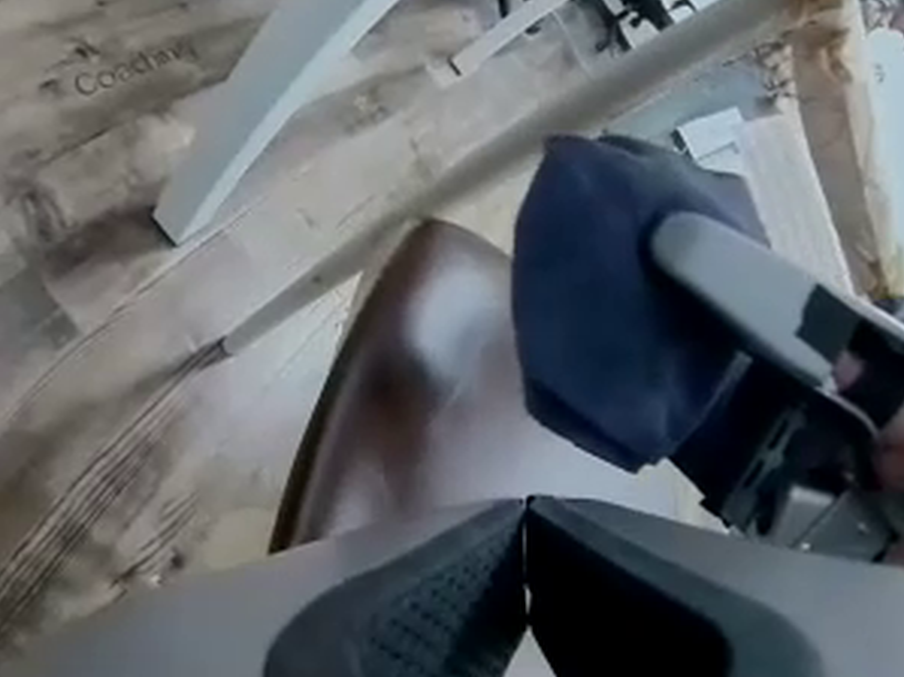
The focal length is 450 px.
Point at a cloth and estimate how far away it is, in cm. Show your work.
Pixel: (621, 355)
Opposite edges: (581, 444), (664, 150)
Size in the image = sqrt((664 - 581)**2 + (444 - 150)**2) = 305 px
Physical size ~ 11.7 cm
Distance from the camera = focal length * physical size / size in the image = 450 * 11.7 / 305 = 17.3 cm
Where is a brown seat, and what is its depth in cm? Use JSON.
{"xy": [418, 421], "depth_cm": 21.8}
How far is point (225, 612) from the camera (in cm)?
5.7
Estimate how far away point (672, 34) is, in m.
0.188
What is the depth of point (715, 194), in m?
0.173
